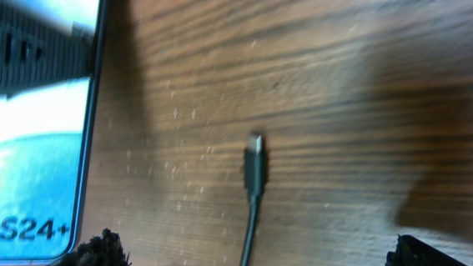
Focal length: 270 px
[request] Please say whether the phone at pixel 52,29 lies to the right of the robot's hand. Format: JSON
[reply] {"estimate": false}
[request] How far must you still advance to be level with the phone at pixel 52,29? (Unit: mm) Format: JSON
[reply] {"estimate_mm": 60}
